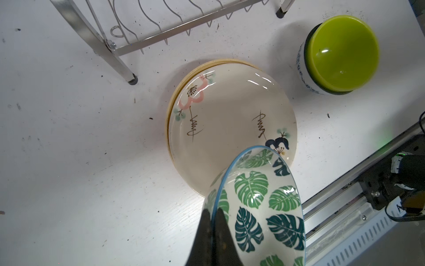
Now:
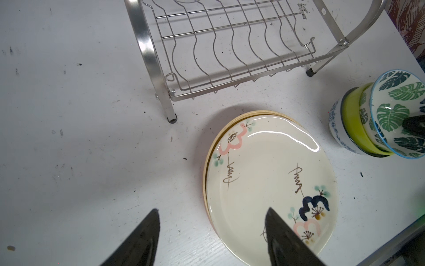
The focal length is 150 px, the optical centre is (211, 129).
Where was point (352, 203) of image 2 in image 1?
[317, 143]
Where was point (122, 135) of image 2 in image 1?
[82, 103]
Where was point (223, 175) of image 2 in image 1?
[187, 129]
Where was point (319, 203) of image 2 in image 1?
[280, 144]
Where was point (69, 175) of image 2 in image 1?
[38, 146]
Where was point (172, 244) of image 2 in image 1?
[148, 194]
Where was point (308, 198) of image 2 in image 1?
[271, 141]
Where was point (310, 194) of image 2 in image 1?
[273, 137]
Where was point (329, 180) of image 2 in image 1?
[290, 122]
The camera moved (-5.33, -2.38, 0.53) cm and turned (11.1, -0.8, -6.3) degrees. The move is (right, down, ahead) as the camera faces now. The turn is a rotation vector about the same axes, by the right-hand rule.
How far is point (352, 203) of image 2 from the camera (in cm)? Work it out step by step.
In image 1: (317, 143)
Lens distortion: small, but non-square pixels can throw off triangulation
Depth ≈ 27.4 cm
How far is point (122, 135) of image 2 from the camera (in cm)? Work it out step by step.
In image 1: (82, 103)
Lens distortion: small
Without the rotation = (82, 103) rotated by (-11.1, 0.8, 6.3) degrees = (90, 119)
Parallax in x = 90 - 122 = -32 px
Pixels from centre = 90 - 211 = -121 px
Depth = (focal length × move right - pixels from centre × move ahead) / parallax = (150 × (-5.33) - (-121) × 0.53) / (-32) = (-799.5 - (-64.13)) / (-32) = -735.37 / (-32) = 23.0 cm
